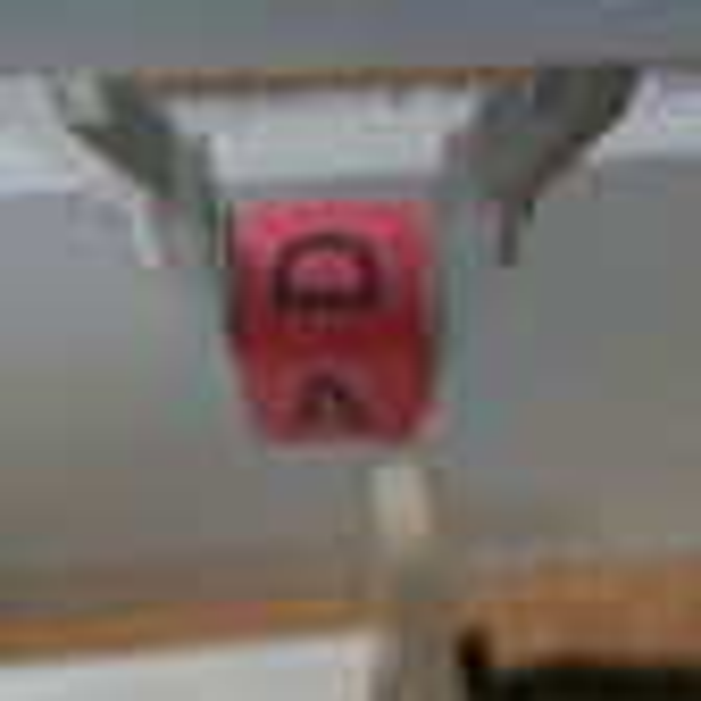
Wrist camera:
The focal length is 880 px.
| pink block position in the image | (329, 321) |
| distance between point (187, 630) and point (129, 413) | 131 mm. |
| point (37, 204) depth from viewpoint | 319 mm. |
